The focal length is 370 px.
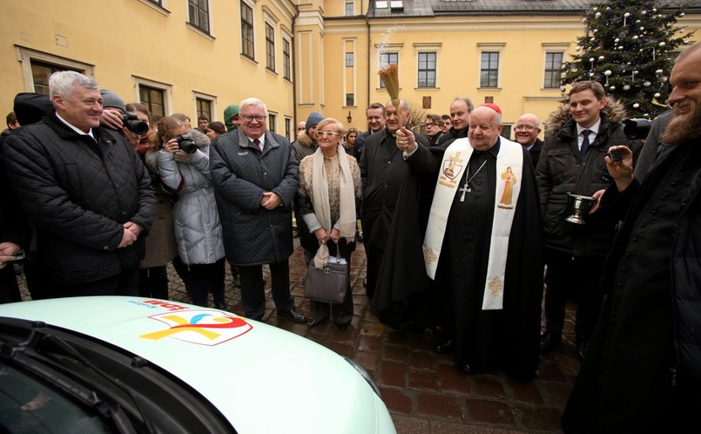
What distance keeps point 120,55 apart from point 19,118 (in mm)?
5794

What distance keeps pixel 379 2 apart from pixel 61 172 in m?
24.9

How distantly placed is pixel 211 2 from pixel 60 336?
11882 mm

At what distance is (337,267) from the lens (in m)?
3.24

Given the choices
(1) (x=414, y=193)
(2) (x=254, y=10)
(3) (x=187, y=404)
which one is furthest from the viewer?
(2) (x=254, y=10)

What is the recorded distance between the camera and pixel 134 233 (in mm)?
2510

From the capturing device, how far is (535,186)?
2678 millimetres

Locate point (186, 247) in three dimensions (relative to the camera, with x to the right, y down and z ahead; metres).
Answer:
(-1.44, 0.27, 3.25)

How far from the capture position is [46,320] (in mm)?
1385

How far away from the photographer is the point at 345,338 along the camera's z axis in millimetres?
3318

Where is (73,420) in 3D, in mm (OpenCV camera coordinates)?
(-666, 489, 886)

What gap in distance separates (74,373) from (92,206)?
5.43 ft

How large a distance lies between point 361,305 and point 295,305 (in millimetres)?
721

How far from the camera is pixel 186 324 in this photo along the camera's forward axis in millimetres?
1521

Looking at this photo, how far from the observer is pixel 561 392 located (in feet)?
8.46

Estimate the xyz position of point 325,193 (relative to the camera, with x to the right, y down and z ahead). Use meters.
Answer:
(-0.22, -0.21, 3.25)

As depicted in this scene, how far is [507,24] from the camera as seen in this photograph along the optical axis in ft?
68.1

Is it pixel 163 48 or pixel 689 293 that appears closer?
pixel 689 293

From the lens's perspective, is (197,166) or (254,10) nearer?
(197,166)

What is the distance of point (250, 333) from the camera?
157cm

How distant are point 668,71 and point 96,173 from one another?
9083 mm

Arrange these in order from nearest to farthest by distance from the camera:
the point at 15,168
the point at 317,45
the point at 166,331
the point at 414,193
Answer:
the point at 166,331 → the point at 15,168 → the point at 414,193 → the point at 317,45
